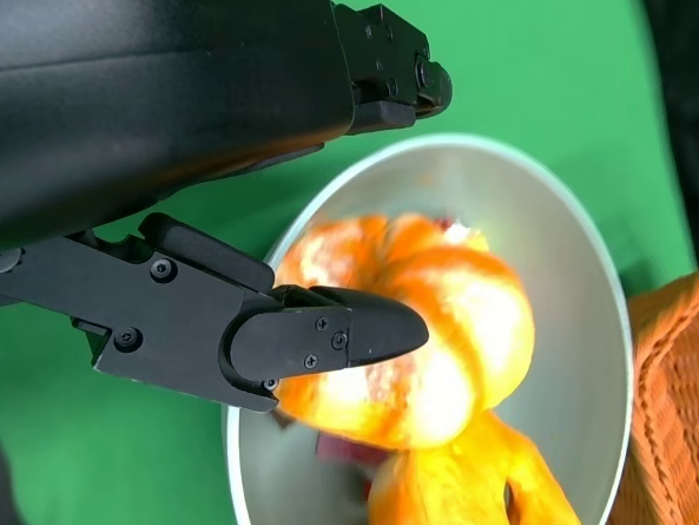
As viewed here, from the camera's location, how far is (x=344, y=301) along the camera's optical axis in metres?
0.13

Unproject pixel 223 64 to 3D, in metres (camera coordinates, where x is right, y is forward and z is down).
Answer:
(-0.021, 0.077, -0.033)

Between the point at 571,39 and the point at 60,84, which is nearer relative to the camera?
the point at 60,84

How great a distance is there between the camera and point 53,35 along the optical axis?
6.1 cm

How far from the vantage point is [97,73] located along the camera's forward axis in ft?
0.21

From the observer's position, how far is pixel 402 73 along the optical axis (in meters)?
0.14

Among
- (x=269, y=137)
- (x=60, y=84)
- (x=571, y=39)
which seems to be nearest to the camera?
(x=60, y=84)

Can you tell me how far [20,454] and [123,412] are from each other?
1.52 inches

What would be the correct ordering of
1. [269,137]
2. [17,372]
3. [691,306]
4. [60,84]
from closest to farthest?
[60,84] → [269,137] → [17,372] → [691,306]

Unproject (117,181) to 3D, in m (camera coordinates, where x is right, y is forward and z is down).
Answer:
(-0.034, 0.070, -0.012)

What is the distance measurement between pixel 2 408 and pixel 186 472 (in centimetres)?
8.0

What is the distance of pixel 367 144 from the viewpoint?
0.26 meters

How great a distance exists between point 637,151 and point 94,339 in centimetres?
42.3

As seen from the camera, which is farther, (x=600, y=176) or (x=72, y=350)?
(x=600, y=176)

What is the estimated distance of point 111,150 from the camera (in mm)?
67

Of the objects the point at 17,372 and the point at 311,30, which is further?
the point at 17,372

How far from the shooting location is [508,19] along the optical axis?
0.32 meters

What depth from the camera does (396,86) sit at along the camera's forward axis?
0.14 metres

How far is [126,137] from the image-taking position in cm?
6.7

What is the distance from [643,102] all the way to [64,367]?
455mm

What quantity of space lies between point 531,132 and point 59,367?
31.1cm

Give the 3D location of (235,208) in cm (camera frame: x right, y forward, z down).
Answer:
(-5.6, 23.0, -2.7)

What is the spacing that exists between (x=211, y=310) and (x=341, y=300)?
40 millimetres
